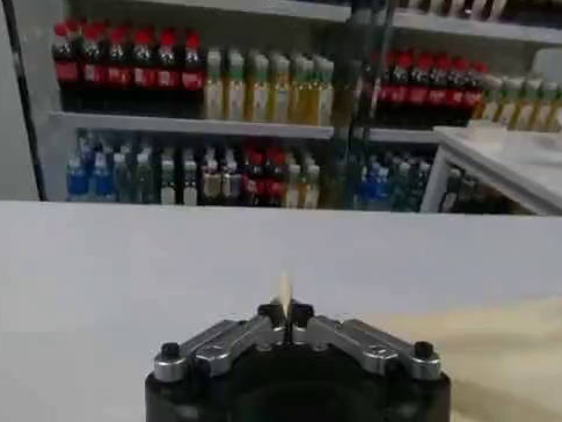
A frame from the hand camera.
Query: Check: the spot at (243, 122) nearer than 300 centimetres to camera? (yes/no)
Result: Yes
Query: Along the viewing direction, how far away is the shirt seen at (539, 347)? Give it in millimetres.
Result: Approx. 359 millimetres
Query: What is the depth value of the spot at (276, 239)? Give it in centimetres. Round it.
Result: Approx. 48 centimetres
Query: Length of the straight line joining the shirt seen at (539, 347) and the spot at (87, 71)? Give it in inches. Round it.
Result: Approx. 47 inches
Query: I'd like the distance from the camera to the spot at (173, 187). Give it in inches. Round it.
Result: Approx. 50 inches
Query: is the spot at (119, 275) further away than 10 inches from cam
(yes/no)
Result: Yes
